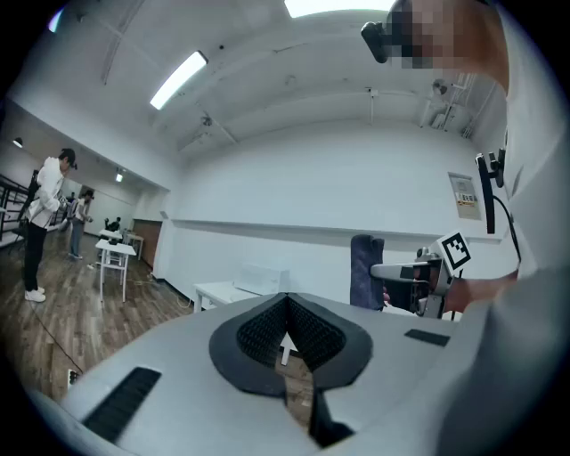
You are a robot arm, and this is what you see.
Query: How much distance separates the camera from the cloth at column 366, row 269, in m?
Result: 0.23 m
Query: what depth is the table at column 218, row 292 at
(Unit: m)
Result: 0.99 m
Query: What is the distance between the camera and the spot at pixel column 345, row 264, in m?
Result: 1.30 m
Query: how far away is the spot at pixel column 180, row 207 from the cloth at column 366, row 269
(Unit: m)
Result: 3.39 m
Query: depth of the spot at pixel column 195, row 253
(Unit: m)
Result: 2.15 m
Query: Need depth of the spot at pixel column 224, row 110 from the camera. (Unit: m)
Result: 1.78 m
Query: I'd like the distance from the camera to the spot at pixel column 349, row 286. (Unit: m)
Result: 1.23 m
